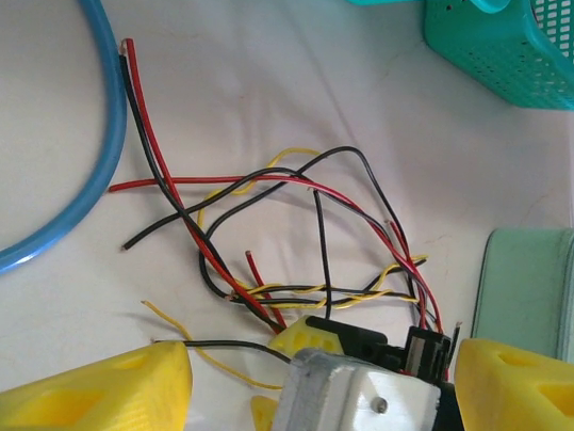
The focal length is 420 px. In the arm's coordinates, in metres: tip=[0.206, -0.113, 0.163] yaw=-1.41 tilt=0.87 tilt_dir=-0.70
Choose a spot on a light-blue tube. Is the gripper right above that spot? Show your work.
Light-blue tube: pixel (115, 90)
Spot straight below the gripper: (118, 293)
Gap right in the image ≈ -0.006 m
Gap up in the image ≈ 0.100 m
Image right, in the arm's axes = (cos(yaw), sin(yaw)) = (cos(-1.41), sin(-1.41)) = (0.160, -0.987)
Image up, in the arm's axes = (-sin(yaw), cos(yaw)) = (0.987, 0.160)
Move = gap right × image right + gap up × image up = -0.006 × (0.160, -0.987) + 0.100 × (0.987, 0.160) = (0.098, 0.022) m
Goal = tip + move = (0.206, -0.113) + (0.098, 0.022) = (0.304, -0.091) m
Distance to move = √(0.098² + 0.022²) = 0.100 m
Lined up (within 0.02 m)? 0.100 ≥ 0.02, so no
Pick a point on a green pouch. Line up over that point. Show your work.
Green pouch: pixel (554, 291)
Spot straight below the gripper: (118, 293)
Gap right in the image ≈ 0.346 m
Gap up in the image ≈ -0.025 m
Image right, in the arm's axes = (cos(yaw), sin(yaw)) = (cos(-1.41), sin(-1.41)) = (0.160, -0.987)
Image up, in the arm's axes = (-sin(yaw), cos(yaw)) = (0.987, 0.160)
Move = gap right × image right + gap up × image up = 0.346 × (0.160, -0.987) + (-0.025) × (0.987, 0.160) = (0.031, -0.346) m
Goal = tip + move = (0.206, -0.113) + (0.031, -0.346) = (0.237, -0.459) m
Distance to move = √(0.031² + (-0.346)²) = 0.347 m
Already lined up (within 0.02 m)? 0.347 ≥ 0.02, so no
